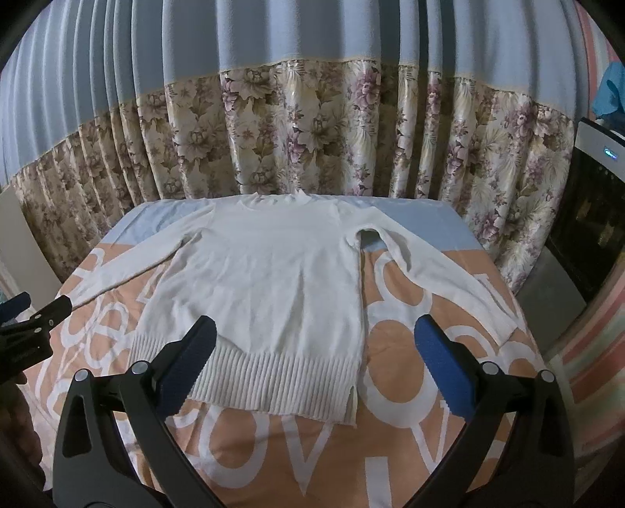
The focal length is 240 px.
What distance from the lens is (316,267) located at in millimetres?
431

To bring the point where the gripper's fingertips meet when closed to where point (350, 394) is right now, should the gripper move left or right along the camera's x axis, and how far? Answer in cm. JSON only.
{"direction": "right", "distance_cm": 4.4}

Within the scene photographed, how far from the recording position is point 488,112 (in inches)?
22.04

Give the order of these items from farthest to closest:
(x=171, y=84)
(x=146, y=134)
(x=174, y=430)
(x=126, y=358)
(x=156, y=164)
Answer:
1. (x=156, y=164)
2. (x=146, y=134)
3. (x=171, y=84)
4. (x=126, y=358)
5. (x=174, y=430)

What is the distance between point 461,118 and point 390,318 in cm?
66.7

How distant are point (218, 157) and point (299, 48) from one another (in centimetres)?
52.3

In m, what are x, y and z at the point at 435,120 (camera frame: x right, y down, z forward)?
(0.384, -0.406, 0.606)

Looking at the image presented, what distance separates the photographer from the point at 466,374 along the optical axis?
0.198ft

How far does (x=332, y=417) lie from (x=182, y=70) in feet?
3.244

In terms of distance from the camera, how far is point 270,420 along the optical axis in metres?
0.228

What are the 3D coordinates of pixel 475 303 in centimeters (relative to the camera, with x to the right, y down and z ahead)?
(27.7, 9.2, 33.6)

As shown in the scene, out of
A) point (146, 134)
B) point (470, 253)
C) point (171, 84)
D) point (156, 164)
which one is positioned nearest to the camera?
point (470, 253)

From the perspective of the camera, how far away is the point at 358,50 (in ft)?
1.688

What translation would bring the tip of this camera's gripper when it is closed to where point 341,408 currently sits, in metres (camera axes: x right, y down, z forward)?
(0.032, 0.149, 0.108)

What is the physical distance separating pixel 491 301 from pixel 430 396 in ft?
0.723

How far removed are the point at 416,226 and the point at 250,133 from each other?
62.9cm

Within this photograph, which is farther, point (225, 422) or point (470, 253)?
point (470, 253)

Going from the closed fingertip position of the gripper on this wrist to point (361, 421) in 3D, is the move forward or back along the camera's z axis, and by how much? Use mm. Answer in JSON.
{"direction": "forward", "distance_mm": 95}

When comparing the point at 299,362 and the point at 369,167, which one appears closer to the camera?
the point at 299,362

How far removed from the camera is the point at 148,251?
1.573ft

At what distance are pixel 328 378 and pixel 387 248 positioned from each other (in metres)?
0.262

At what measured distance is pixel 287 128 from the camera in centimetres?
69.7

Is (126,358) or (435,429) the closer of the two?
(435,429)

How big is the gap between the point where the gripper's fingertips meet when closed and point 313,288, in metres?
0.263

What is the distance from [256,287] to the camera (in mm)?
395

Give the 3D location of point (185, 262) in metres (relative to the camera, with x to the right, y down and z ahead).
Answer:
(-0.263, 0.025, 0.447)

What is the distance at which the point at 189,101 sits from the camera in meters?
0.645
